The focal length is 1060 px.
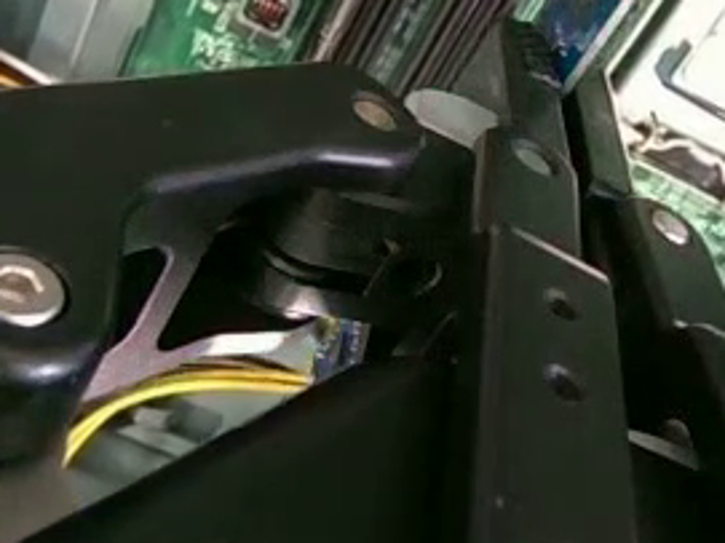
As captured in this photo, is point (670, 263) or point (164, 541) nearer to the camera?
point (164, 541)

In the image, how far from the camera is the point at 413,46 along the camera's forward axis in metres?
0.219

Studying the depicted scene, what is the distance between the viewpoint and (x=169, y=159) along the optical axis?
0.096m

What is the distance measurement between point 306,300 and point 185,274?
0.016 meters

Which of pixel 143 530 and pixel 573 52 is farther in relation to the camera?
pixel 573 52

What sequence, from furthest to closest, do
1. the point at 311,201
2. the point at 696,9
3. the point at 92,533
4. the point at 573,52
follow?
the point at 696,9 → the point at 573,52 → the point at 311,201 → the point at 92,533

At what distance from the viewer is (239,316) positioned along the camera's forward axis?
0.113 m

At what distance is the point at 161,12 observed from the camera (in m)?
0.228

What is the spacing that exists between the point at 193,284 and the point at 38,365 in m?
0.040

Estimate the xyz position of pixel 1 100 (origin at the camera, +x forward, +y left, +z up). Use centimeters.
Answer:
(9.2, 3.1, 1.5)

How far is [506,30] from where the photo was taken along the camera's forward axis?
16.1cm

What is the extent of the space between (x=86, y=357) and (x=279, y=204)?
0.129ft

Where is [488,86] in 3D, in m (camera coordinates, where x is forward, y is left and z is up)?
(0.150, -0.018, 0.027)

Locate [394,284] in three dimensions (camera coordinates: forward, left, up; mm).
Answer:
(117, -4, -1)

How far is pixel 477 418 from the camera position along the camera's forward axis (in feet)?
0.258

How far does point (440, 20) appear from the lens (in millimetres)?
215

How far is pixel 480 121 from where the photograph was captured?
140 millimetres

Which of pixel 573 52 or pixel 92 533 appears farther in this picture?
pixel 573 52

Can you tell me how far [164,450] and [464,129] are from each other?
0.212 metres

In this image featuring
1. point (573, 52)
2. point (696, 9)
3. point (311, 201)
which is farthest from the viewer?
point (696, 9)

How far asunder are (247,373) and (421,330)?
0.140m

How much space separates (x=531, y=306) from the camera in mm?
93

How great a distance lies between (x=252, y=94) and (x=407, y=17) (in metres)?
0.113
